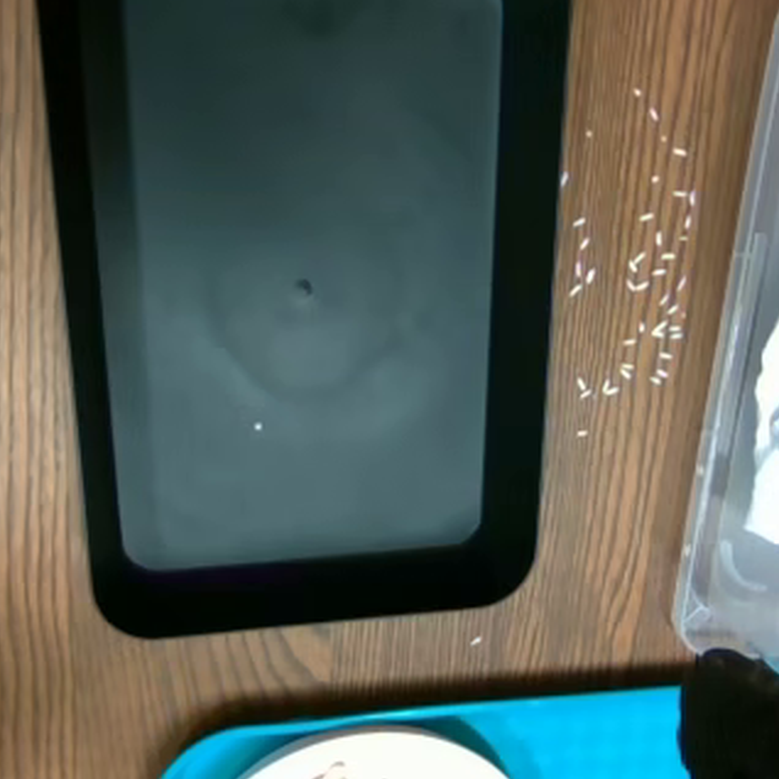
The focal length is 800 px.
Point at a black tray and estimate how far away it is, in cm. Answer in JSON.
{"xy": [307, 104], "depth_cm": 31.6}
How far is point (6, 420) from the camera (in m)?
0.33
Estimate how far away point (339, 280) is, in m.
0.34
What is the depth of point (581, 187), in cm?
34.4
